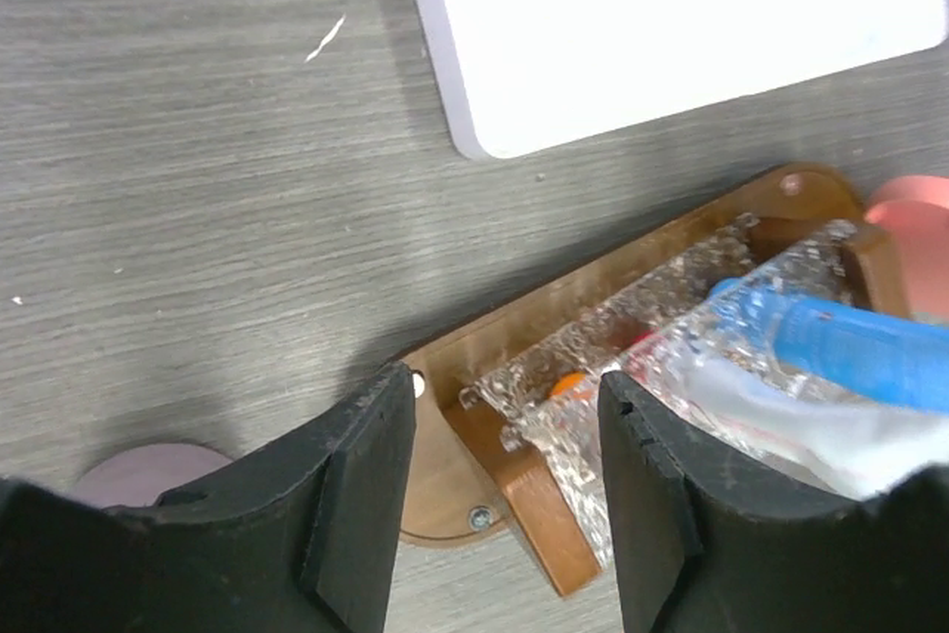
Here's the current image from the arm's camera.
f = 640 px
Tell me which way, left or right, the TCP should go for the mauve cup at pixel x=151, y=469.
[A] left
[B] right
[A] left
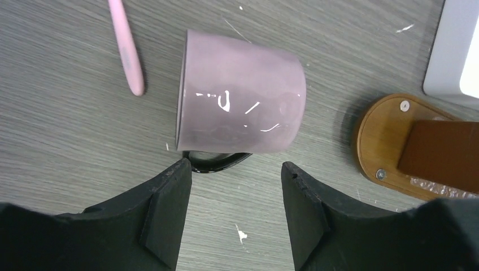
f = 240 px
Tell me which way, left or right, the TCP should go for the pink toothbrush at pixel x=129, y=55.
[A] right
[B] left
[B] left
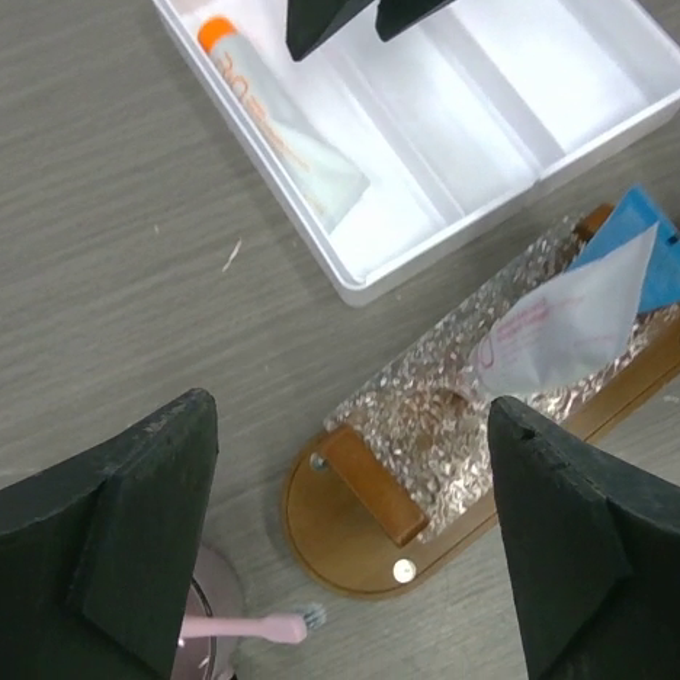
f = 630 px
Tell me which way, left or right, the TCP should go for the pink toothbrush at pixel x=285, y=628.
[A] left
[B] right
[A] left
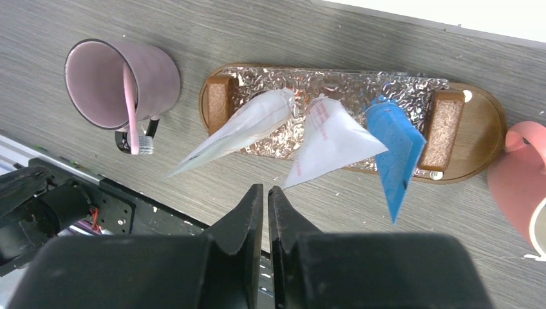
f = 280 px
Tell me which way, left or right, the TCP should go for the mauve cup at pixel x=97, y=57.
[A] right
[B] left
[B] left
